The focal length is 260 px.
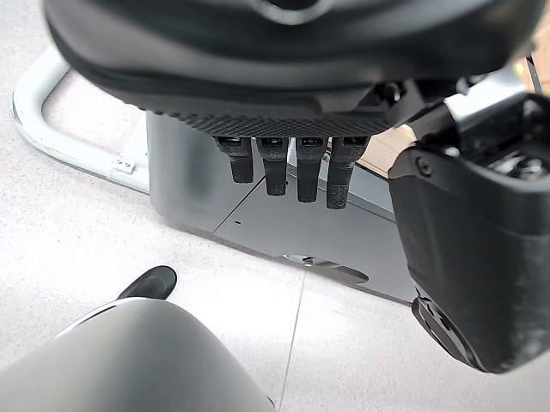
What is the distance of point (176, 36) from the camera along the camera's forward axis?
1.94 inches

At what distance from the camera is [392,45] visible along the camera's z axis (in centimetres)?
5.1

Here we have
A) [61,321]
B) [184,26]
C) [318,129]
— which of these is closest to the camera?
[184,26]

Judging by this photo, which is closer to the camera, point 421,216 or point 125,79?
point 125,79

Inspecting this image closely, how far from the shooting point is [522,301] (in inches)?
2.87

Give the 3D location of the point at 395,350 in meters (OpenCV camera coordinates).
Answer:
(0.314, 0.396, 0.760)

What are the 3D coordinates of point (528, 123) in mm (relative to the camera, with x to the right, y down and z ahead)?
(57, -22, 62)

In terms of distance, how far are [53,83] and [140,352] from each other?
2.131 feet

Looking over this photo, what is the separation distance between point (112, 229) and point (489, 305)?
614 mm

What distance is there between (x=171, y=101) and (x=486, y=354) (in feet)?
0.405

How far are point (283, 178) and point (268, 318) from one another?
21.81 inches

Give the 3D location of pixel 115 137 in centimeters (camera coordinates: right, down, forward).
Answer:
(-36.6, -16.3, 55.6)

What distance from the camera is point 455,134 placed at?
0.065 m

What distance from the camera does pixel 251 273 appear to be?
62.8cm

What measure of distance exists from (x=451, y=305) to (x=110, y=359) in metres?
0.201

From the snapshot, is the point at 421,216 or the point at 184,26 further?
the point at 421,216

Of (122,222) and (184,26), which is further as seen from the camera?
(122,222)

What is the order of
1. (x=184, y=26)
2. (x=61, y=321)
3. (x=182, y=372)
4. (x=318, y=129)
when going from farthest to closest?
1. (x=61, y=321)
2. (x=182, y=372)
3. (x=318, y=129)
4. (x=184, y=26)

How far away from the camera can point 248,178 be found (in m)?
0.144

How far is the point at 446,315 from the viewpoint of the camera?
0.308ft

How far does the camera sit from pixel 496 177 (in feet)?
0.197

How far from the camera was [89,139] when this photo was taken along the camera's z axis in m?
0.536
